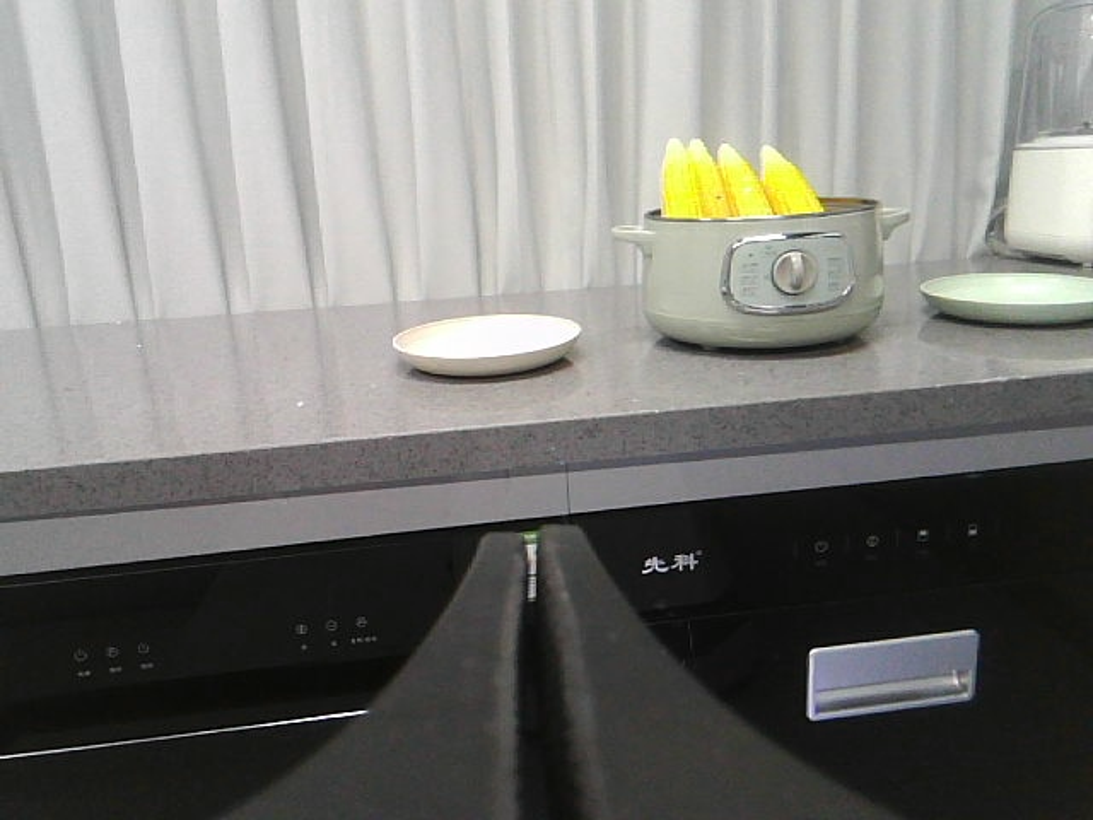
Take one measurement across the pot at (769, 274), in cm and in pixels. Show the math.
Real size ≈ 22.9 cm
Endpoints: (643, 284), (881, 267)
Size in pixels = √((881 - 643)² + (284 - 267)²) = 239 px
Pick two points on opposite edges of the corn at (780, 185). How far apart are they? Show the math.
Real size ≈ 4.3 cm
Endpoints: (767, 194), (802, 173)
Size in pixels = √((802 - 767)² + (194 - 173)²) = 41 px
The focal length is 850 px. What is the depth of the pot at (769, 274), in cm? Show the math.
Depth = focal length × real size / size in pixels = 850 × 22.9 / 239 = 81.4 cm
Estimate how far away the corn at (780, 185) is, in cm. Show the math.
Depth = focal length × real size / size in pixels = 850 × 4.3 / 41 = 89.1 cm
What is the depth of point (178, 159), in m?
1.21
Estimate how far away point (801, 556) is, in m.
0.75
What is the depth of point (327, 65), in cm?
118.5
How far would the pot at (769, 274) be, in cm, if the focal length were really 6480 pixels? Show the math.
Depth = focal length × real size / size in pixels = 6480 × 22.9 / 239 = 620.9 cm
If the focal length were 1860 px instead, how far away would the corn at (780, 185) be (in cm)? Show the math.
Depth = focal length × real size / size in pixels = 1860 × 4.3 / 41 = 195.1 cm
